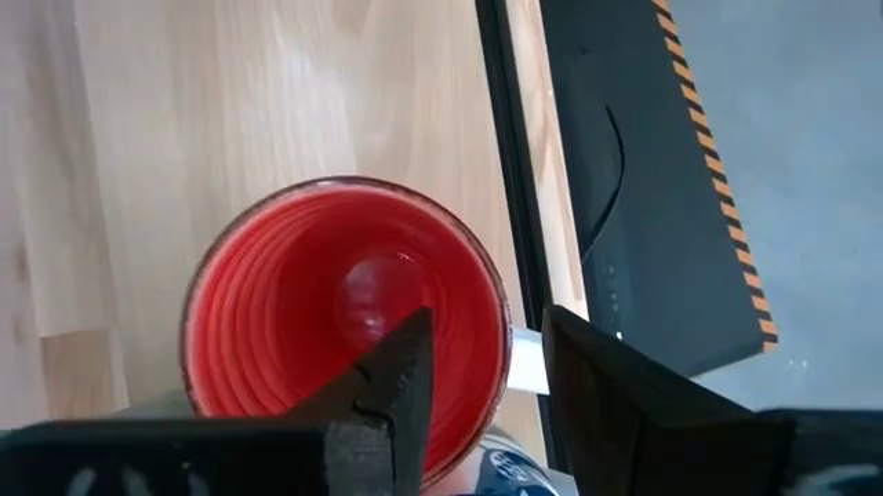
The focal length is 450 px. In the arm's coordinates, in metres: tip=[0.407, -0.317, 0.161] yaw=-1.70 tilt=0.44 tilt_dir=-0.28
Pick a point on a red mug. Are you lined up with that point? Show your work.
Red mug: pixel (265, 332)
Going straight down, the gripper lands at: (483, 320)
Gap right in the picture ≈ -0.069 m
Gap up in the picture ≈ -0.006 m
Picture right, in the arm's axes = (cos(yaw), sin(yaw)) = (cos(-1.70), sin(-1.70)) = (-0.129, -0.992)
Picture up, in the arm's axes = (-sin(yaw), cos(yaw)) = (0.992, -0.129)
Move = gap right * picture right + gap up * picture up = -0.069 * (-0.129, -0.992) + (-0.006) * (0.992, -0.129) = (0.003, 0.069) m
Target = tip + move = (0.407, -0.317) + (0.003, 0.069) = (0.410, -0.248) m
Distance to move = sqrt(0.003^2 + 0.069^2) = 0.069 m
Lined up (within 0.02 m)? 0.069 >= 0.02, so no
